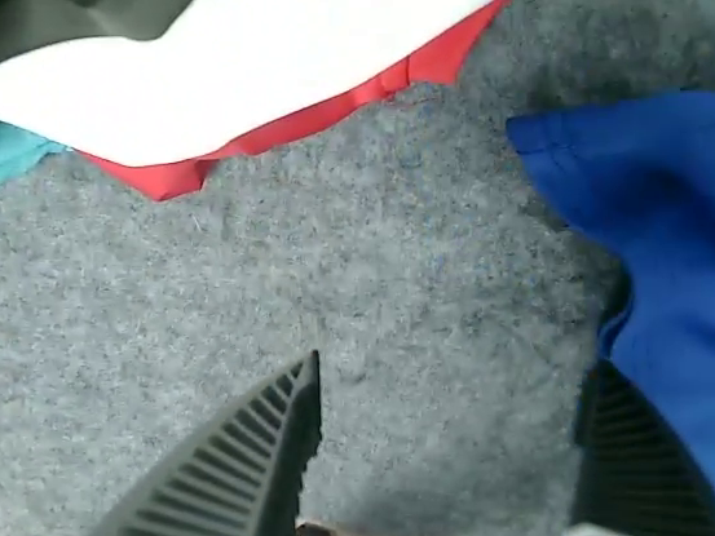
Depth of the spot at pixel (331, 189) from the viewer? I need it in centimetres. 17.4 centimetres.
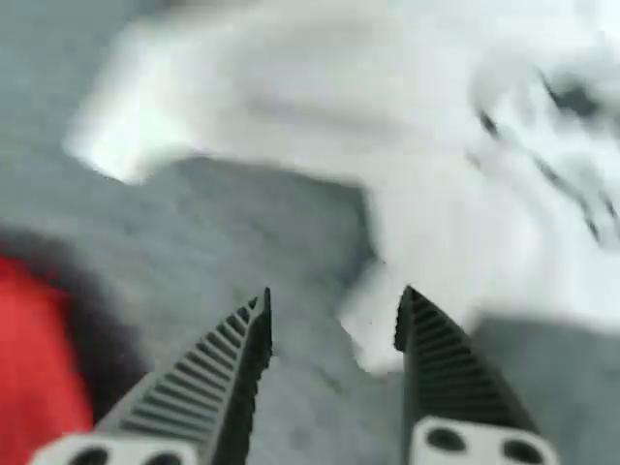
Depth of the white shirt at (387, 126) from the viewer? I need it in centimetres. 15.4 centimetres.
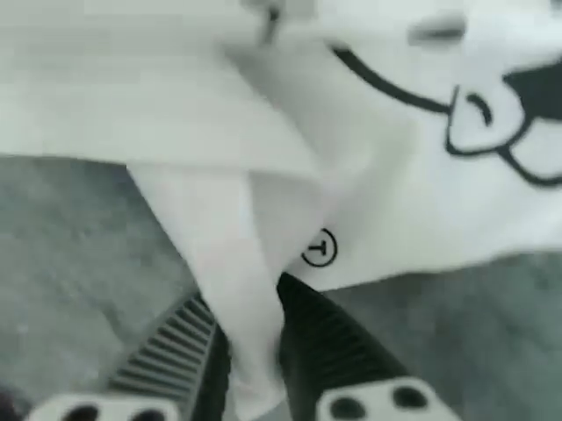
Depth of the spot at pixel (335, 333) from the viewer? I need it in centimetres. 12.5 centimetres.
